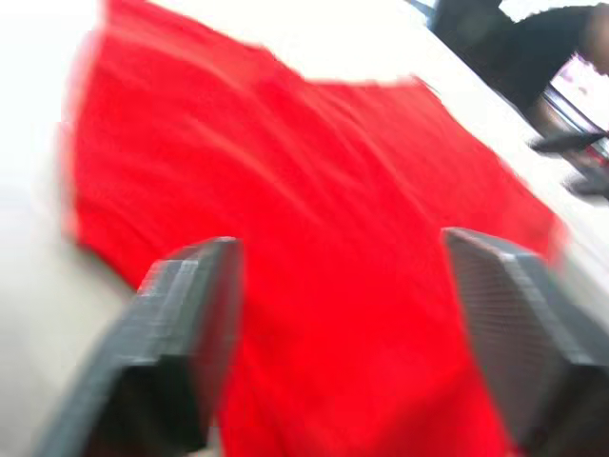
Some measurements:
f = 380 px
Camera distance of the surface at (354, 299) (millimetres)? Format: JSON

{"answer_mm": 178}

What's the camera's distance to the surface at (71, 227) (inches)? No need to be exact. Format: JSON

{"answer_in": 5}

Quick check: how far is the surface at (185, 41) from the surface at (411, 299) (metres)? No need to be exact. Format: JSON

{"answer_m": 0.22}

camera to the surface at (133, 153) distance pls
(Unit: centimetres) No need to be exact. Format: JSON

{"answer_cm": 17}

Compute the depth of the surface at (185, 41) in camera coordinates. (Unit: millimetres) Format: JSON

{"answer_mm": 257}

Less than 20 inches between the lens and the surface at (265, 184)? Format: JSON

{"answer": true}

